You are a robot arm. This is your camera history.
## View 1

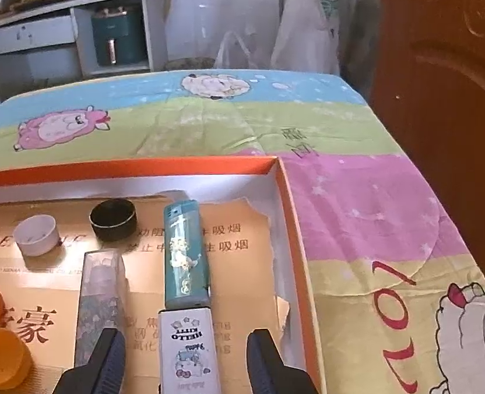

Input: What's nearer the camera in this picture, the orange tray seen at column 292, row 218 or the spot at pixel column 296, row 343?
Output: spot at pixel column 296, row 343
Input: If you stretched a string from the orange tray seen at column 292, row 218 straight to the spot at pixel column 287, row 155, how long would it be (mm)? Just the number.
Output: 124
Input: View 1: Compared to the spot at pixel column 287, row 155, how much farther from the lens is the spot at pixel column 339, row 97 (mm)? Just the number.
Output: 131
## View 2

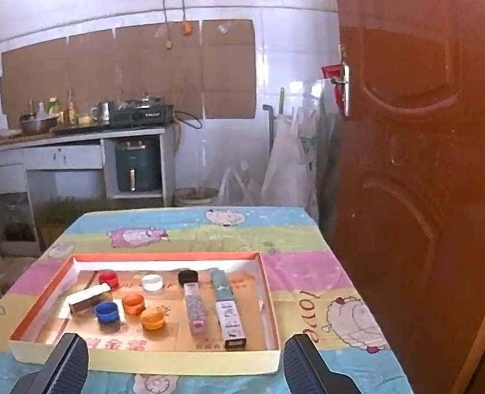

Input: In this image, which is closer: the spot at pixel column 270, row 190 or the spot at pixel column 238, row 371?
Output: spot at pixel column 238, row 371
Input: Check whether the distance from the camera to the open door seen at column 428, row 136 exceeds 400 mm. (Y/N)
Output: Y
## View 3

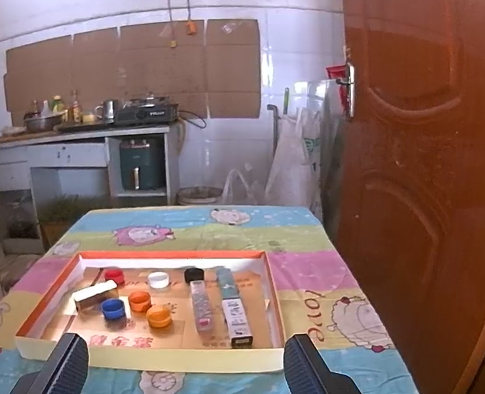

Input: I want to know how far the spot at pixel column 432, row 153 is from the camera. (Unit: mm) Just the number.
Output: 700
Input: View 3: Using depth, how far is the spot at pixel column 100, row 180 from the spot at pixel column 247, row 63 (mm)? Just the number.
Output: 1195
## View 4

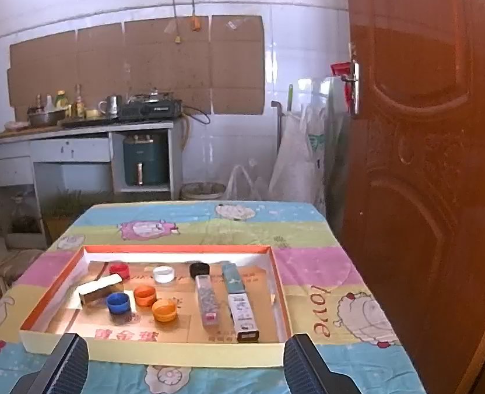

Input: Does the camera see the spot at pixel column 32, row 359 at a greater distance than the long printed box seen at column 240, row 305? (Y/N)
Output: N
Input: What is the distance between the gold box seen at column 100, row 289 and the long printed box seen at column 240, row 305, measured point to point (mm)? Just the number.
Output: 185
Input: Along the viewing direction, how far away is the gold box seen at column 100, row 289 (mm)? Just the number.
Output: 434
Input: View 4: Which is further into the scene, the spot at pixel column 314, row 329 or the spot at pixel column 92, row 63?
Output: spot at pixel column 92, row 63
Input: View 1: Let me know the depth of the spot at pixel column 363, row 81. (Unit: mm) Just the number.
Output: 1371
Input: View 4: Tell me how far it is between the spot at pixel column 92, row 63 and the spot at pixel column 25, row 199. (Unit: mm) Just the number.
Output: 1002
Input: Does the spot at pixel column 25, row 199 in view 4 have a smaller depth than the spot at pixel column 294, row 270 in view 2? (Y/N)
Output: N
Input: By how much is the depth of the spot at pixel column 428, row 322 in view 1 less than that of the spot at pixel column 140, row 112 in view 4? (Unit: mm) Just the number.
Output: 1598
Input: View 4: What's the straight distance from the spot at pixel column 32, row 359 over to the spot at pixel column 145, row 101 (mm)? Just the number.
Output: 1663
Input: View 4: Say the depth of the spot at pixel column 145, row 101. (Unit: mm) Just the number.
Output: 1807
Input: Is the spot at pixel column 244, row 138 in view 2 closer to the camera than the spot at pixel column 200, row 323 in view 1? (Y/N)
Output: N
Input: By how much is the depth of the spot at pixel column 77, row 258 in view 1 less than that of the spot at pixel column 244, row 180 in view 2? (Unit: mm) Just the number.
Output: 1516
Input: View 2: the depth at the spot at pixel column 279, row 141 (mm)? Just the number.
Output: 1794
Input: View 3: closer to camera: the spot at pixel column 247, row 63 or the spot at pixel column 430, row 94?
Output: spot at pixel column 430, row 94
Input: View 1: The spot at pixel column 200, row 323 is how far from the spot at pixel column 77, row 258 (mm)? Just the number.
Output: 94
